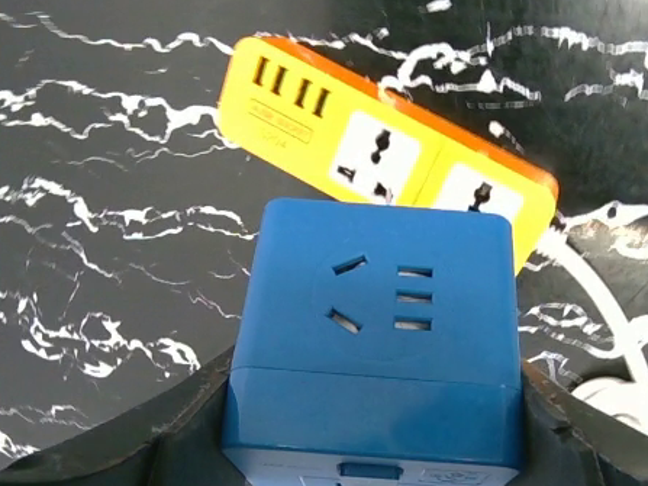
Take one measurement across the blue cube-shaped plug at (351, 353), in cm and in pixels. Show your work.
True span ≈ 5.7 cm
Endpoints: (237, 345), (519, 365)
Apparent span = √((519 − 237)² + (365 − 345)²) = 283 px
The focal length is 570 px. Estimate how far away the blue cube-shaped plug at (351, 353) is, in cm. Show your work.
Distance = focal length × true span ÷ apparent span = 570 × 5.7 ÷ 283 = 11.5 cm
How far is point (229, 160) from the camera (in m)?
0.306
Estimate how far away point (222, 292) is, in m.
0.340
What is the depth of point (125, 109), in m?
0.312
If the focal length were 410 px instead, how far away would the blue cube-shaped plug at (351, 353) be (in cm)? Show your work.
Distance = focal length × true span ÷ apparent span = 410 × 5.7 ÷ 283 = 8.3 cm
